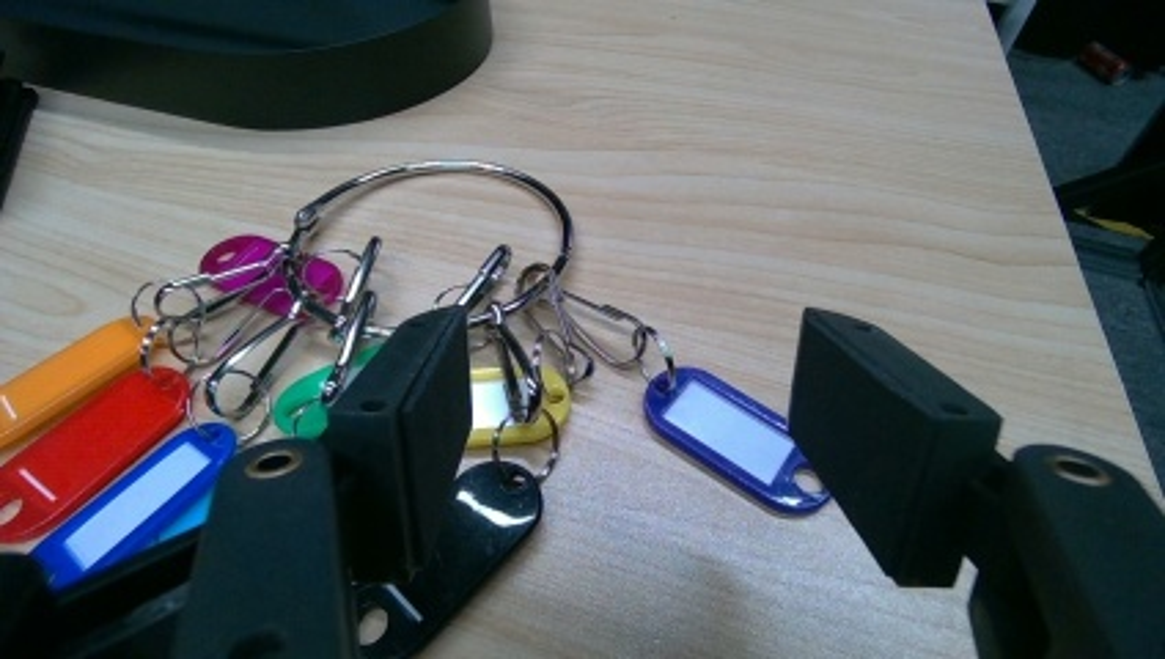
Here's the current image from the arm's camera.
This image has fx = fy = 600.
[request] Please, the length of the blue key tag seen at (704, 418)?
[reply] 4.8 centimetres
